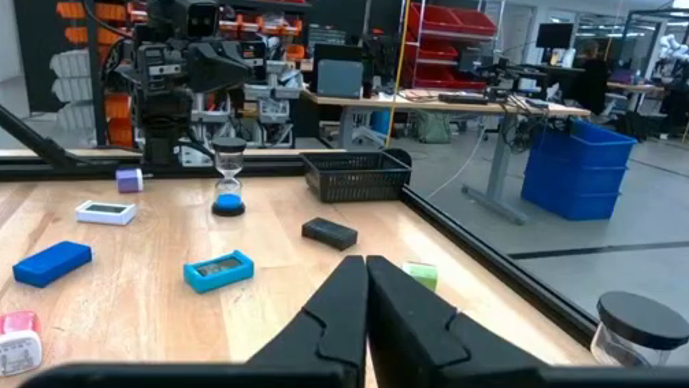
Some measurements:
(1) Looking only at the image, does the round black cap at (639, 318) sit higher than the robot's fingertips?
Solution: no
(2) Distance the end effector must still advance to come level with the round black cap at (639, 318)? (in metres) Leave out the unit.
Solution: 0.120
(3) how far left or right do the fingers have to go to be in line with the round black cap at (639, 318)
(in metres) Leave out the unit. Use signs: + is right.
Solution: 0.176
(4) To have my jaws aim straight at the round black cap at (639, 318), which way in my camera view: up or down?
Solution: down
